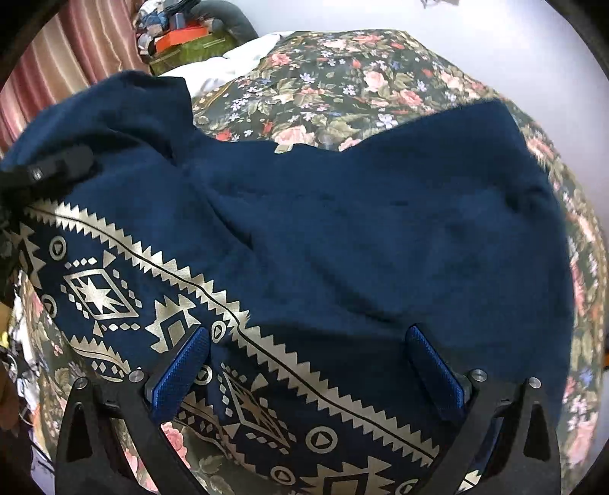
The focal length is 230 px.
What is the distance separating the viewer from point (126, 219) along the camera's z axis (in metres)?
0.115

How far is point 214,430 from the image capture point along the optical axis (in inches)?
3.42

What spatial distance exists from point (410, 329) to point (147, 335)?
0.132 m

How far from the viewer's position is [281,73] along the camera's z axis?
1.023ft

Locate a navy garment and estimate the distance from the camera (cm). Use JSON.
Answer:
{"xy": [361, 213], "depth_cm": 12.5}

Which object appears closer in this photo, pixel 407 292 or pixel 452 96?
pixel 407 292

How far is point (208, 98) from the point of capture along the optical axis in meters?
0.308

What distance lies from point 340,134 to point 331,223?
118 millimetres

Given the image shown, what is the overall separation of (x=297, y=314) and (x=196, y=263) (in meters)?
0.062

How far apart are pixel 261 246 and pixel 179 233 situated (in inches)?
2.03

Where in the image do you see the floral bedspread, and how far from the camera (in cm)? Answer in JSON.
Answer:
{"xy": [342, 76], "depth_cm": 31.4}

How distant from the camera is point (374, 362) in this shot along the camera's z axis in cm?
9.5

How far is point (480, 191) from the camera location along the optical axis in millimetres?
113

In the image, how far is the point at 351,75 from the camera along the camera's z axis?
0.314 metres

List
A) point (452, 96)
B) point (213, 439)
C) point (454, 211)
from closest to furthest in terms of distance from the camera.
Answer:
point (213, 439), point (454, 211), point (452, 96)

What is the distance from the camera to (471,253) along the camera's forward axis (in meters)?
0.105

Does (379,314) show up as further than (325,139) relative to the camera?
No

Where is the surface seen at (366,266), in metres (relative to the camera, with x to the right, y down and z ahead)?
(0.029, 0.004, 0.112)

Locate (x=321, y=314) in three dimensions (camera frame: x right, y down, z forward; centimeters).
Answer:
(0.7, 2.6, 10.5)
